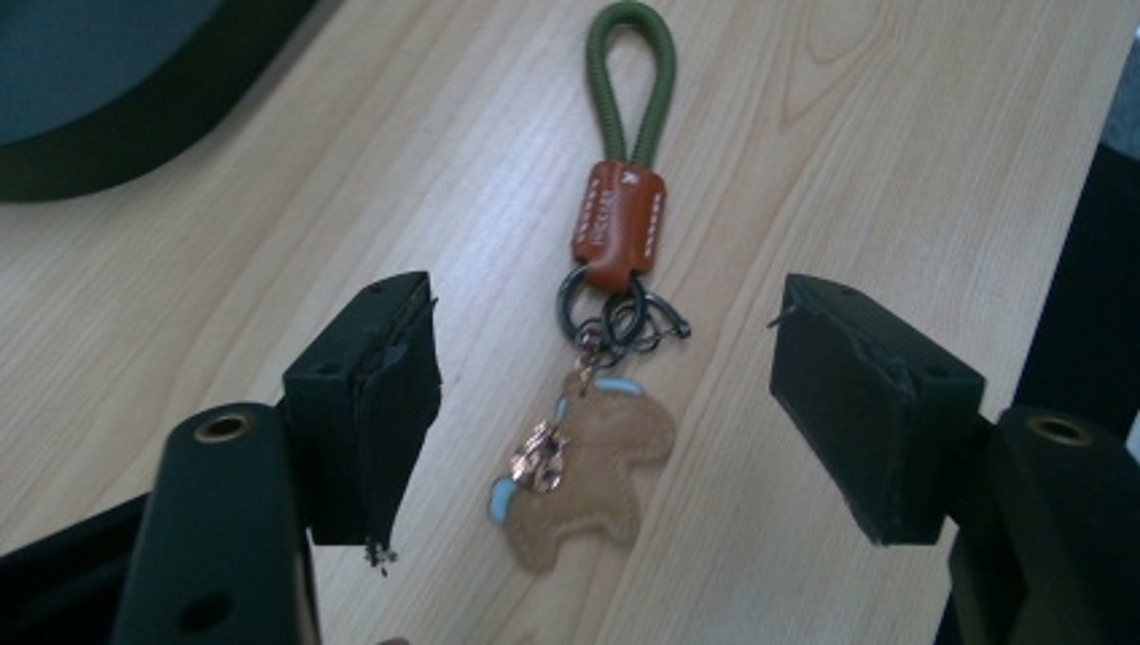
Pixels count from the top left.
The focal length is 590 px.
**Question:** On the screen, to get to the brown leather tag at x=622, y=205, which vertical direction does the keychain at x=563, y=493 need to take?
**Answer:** Up.

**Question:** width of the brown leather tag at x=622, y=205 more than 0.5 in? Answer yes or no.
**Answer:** Yes.

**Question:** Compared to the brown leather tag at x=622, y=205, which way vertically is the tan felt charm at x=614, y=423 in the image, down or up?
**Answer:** Down.

